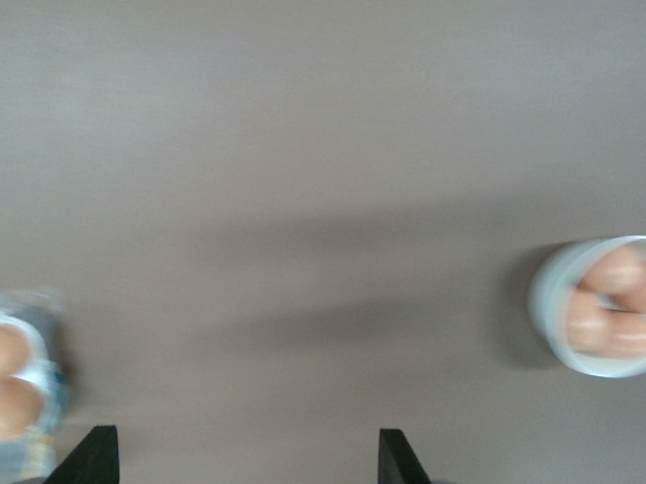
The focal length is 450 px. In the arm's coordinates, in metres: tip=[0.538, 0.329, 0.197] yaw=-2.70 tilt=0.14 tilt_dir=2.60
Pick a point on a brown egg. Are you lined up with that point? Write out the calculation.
Brown egg: at (12, 407)
Where the gripper would land: (245, 291)
Gap right in the picture ≈ -0.171 m
Gap up in the picture ≈ -0.070 m
Picture right, in the arm's axes = (cos(yaw), sin(yaw)) = (cos(-2.70), sin(-2.70)) = (-0.904, -0.427)
Picture up, in the arm's axes = (-sin(yaw), cos(yaw)) = (0.427, -0.904)
Move = gap right × picture right + gap up × picture up = -0.171 × (-0.904, -0.427) + (-0.070) × (0.427, -0.904) = (0.125, 0.136) m
New position = tip + move = (0.538, 0.329) + (0.125, 0.136) = (0.663, 0.465) m
Length of the move = √(0.125² + 0.136²) = 0.185 m
Lined up (within 0.02 m)? 0.185 ≥ 0.02, so no
